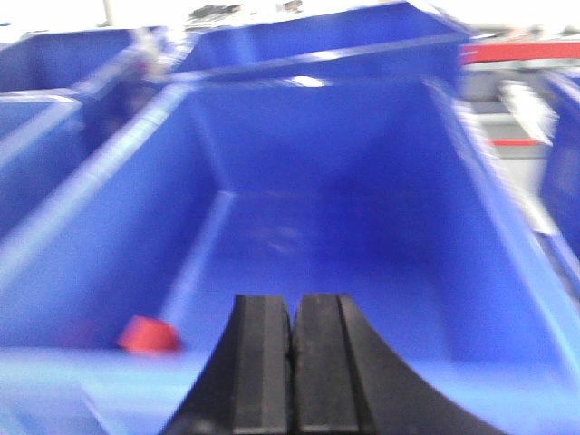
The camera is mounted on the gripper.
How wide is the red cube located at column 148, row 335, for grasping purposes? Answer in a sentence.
To grasp the red cube located at column 148, row 335, the gripper must open about 0.033 m.
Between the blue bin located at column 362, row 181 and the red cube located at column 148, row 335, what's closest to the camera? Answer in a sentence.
When the blue bin located at column 362, row 181 and the red cube located at column 148, row 335 are compared by distance to the camera, the closer is the red cube.
